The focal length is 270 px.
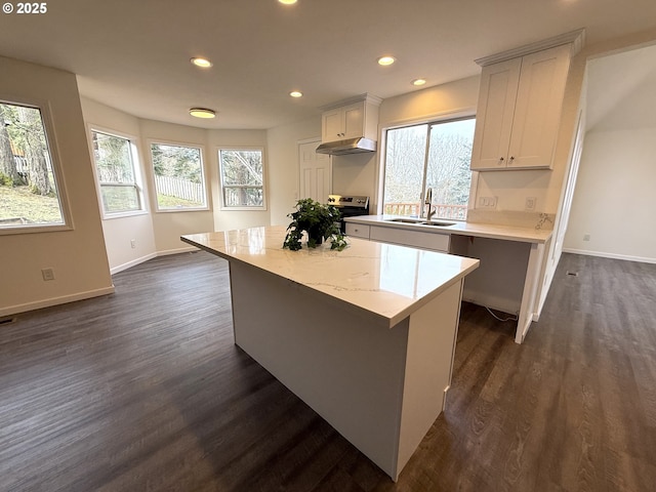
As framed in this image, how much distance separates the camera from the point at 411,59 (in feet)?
7.80

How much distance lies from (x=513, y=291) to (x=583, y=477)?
1794 mm

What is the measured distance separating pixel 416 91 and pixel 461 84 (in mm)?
507

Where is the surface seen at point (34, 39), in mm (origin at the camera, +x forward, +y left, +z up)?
(2100, 2325, 1635)

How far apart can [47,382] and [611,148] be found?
26.3 feet

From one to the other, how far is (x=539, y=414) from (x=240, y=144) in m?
5.59

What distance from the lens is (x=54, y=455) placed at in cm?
128

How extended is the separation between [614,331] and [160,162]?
652cm

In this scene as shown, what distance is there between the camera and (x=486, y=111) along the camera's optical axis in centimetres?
244

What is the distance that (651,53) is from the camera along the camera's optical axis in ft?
7.71

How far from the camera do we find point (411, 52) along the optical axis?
2.25 m

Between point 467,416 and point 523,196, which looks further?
point 523,196

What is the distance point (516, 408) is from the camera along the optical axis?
1560 millimetres

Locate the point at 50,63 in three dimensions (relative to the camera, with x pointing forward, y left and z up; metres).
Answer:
(2.51, 2.62, 1.73)

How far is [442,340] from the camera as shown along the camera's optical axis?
1.35 metres

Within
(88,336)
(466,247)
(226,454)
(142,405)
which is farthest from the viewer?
(466,247)

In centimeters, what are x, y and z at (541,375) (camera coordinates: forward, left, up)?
(183, -148, -90)

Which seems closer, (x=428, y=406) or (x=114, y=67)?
(x=428, y=406)

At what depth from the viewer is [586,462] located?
1.25m

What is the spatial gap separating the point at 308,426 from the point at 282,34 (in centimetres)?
265

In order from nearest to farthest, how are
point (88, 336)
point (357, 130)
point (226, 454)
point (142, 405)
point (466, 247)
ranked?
point (226, 454) → point (142, 405) → point (88, 336) → point (466, 247) → point (357, 130)

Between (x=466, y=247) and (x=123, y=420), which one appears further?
(x=466, y=247)

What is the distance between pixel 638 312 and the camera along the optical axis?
2.79 metres
